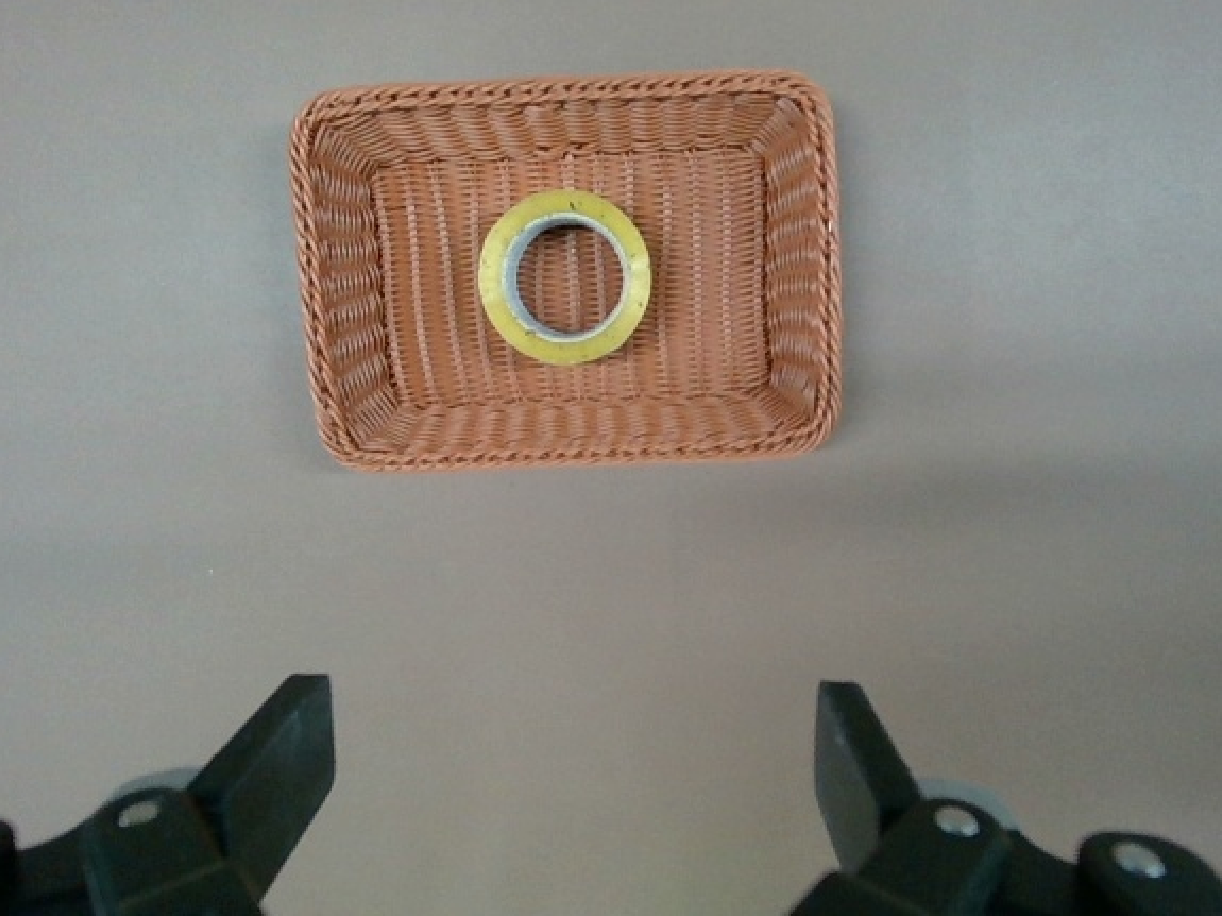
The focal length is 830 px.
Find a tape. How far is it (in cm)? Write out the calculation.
Position in the image: (551, 209)
Endpoints: (565, 190), (565, 364)
Size in the image = 364 - 190 = 174 px
Real size ≈ 11.3 cm
Depth = focal length × real size / size in the image = 830 × 11.3 / 174 = 53.9 cm
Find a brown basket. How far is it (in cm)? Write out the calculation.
Position in the image: (717, 160)
Endpoints: (302, 281), (837, 260)
Size in the image = √((837 - 302)² + (281 - 260)²) = 535 px
Real size ≈ 34.5 cm
Depth = focal length × real size / size in the image = 830 × 34.5 / 535 = 53.5 cm
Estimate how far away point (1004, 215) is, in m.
0.586
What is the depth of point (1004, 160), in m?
0.581
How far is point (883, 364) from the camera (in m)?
0.599
